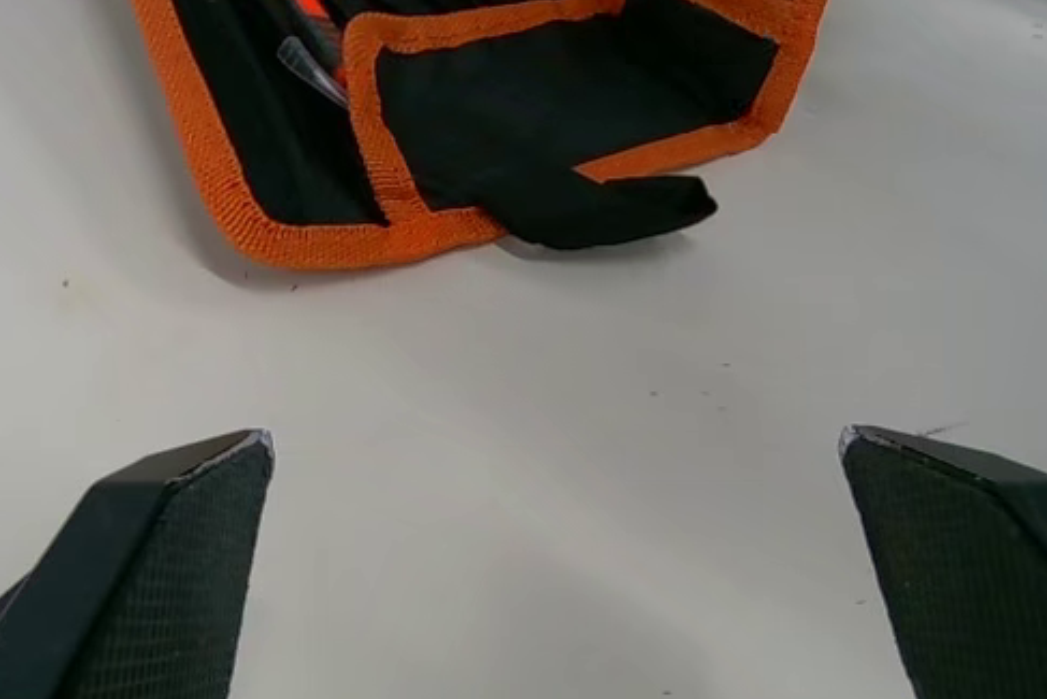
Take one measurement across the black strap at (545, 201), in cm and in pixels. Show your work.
Actual size ≈ 6.5 cm
Endpoints: (420, 184), (697, 222)
Size in pixels = √((697 - 420)² + (222 - 184)²) = 280 px
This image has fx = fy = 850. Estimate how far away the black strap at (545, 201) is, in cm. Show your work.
Depth = focal length × actual size / size in pixels = 850 × 6.5 / 280 = 19.7 cm
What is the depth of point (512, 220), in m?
0.191
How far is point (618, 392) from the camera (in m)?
0.179
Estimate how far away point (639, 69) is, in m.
0.234
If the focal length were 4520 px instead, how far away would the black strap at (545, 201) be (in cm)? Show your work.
Depth = focal length × actual size / size in pixels = 4520 × 6.5 / 280 = 104.9 cm
